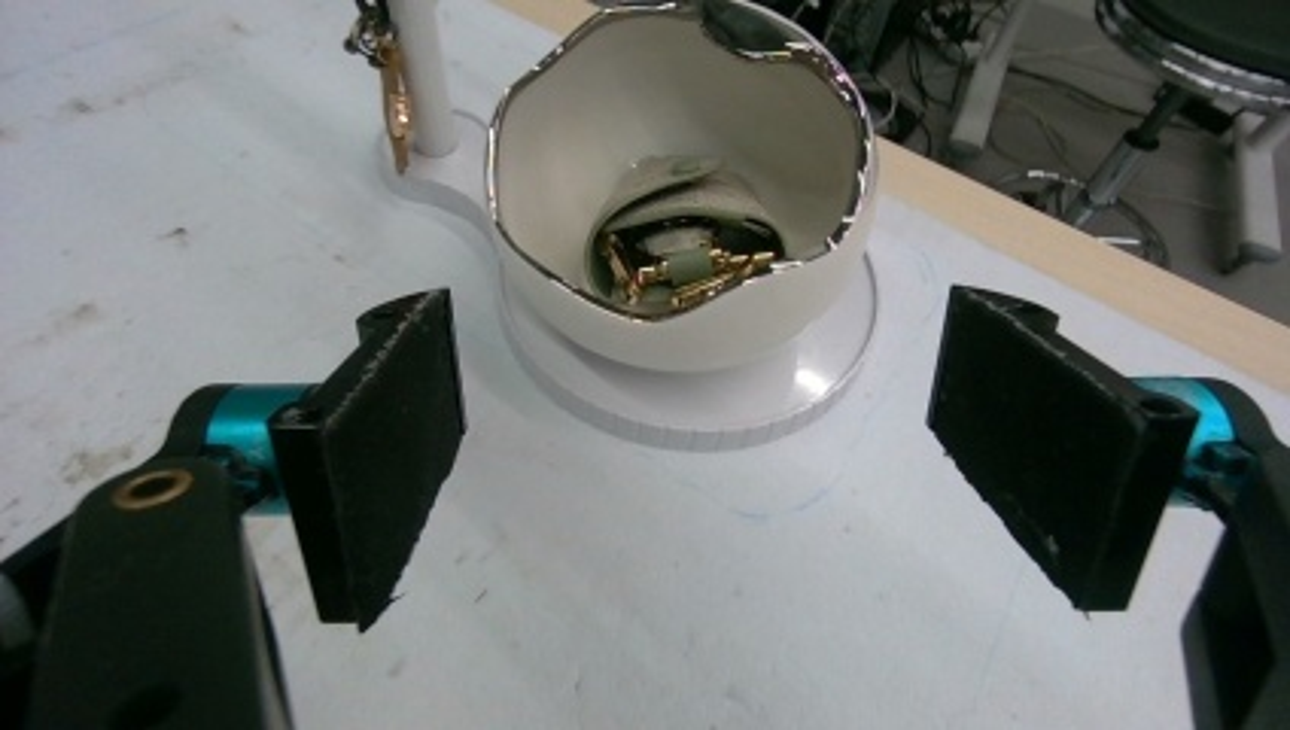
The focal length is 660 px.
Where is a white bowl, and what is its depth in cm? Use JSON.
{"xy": [643, 92], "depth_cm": 26.4}
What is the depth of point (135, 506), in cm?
6.3
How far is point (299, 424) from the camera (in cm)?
7.2
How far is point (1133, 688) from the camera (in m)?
0.215
